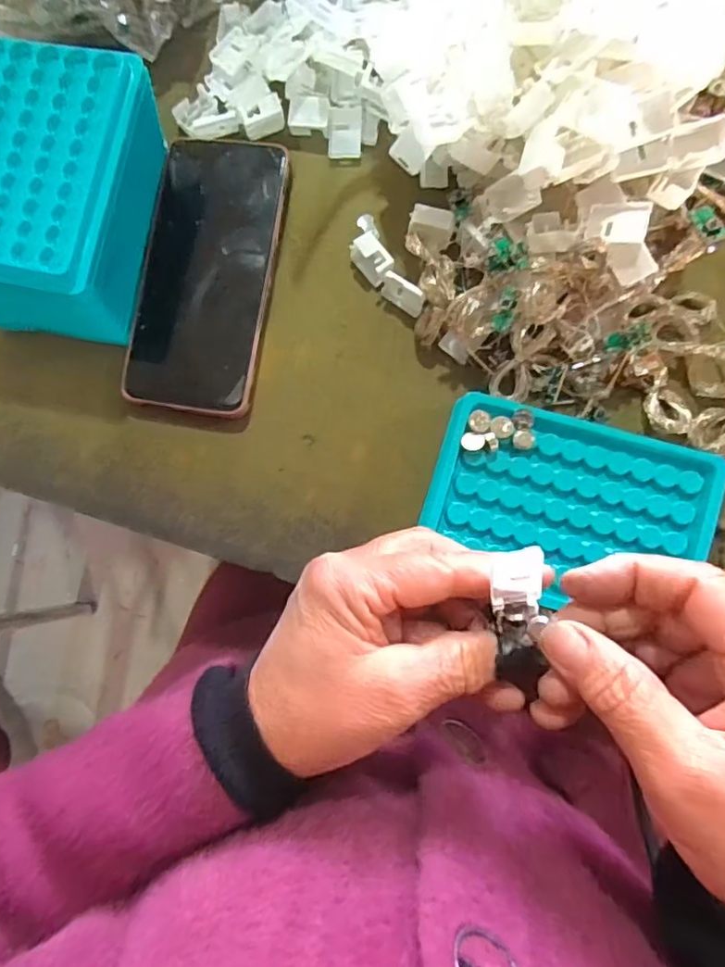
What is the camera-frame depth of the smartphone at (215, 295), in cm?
34.1
